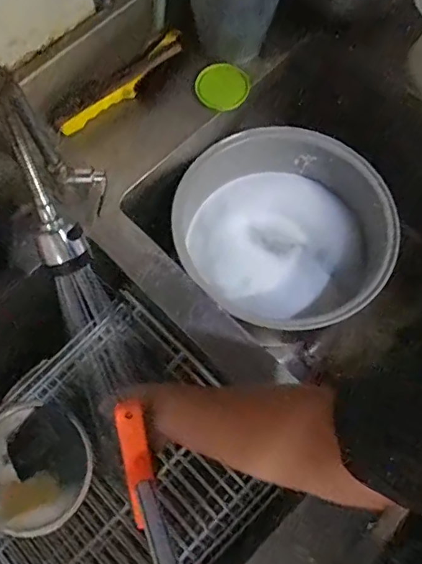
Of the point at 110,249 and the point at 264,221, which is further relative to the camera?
the point at 264,221

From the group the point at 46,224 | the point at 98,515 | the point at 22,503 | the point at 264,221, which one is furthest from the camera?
the point at 264,221

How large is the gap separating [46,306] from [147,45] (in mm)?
446

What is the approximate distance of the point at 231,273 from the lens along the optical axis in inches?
33.94

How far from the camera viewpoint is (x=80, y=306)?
0.813 metres

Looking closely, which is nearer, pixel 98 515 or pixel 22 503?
pixel 22 503

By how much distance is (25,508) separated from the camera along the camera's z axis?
0.650m

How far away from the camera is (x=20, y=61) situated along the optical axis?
0.643 meters

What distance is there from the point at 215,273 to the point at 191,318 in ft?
0.702

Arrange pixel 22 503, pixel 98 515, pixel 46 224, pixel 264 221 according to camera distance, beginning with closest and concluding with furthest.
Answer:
pixel 46 224, pixel 22 503, pixel 98 515, pixel 264 221

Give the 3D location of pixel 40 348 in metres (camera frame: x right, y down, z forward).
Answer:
(-0.291, 0.113, 0.820)

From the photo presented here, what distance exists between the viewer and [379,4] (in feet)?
2.310

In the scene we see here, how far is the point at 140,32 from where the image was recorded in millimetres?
731

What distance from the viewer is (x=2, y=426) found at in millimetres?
685

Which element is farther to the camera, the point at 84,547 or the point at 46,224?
the point at 84,547

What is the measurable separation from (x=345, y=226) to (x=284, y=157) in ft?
0.543

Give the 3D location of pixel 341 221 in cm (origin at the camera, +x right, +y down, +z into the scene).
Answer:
(23.3, -10.8, 88.3)

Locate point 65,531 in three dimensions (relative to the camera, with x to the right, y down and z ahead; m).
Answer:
(-0.217, 0.373, 0.719)

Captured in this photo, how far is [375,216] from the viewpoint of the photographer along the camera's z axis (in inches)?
32.13

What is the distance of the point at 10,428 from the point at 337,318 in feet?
1.639

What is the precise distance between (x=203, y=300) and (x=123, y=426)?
0.203 metres

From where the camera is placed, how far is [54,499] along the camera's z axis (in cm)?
65.7

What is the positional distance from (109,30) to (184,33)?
0.369ft
